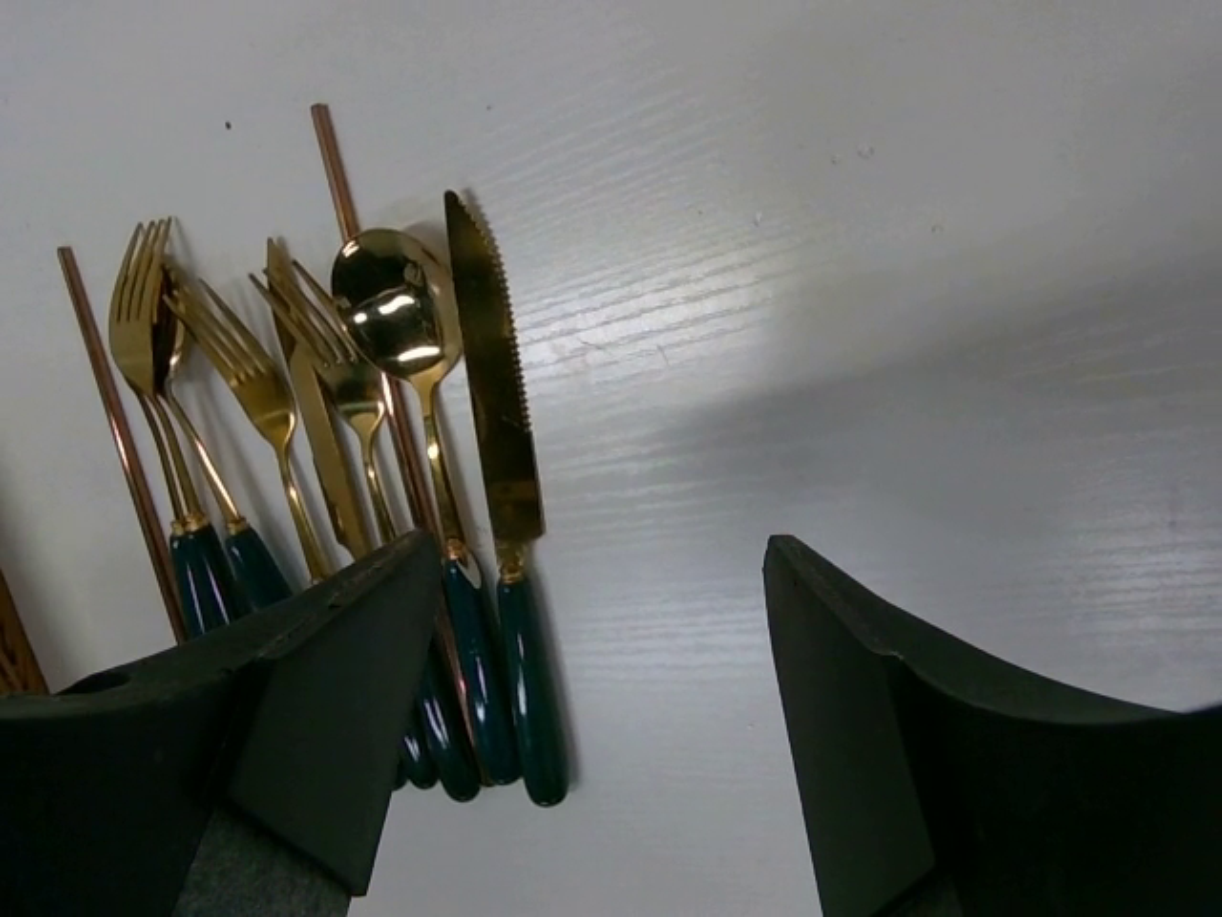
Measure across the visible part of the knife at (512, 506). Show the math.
True size ≈ 18.8 cm
Opposite edges: (473, 219), (553, 804)
Size in the image = √((553 − 473)² + (804 − 219)²) = 590 px
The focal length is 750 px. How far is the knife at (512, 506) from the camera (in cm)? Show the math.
Distance = focal length × true size ÷ size in the image = 750 × 18.8 ÷ 590 = 23.9 cm
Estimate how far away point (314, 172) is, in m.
0.230
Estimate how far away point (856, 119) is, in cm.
17.3
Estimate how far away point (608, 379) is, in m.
0.212
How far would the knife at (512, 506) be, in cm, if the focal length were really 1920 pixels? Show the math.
Distance = focal length × true size ÷ size in the image = 1920 × 18.8 ÷ 590 = 61.2 cm
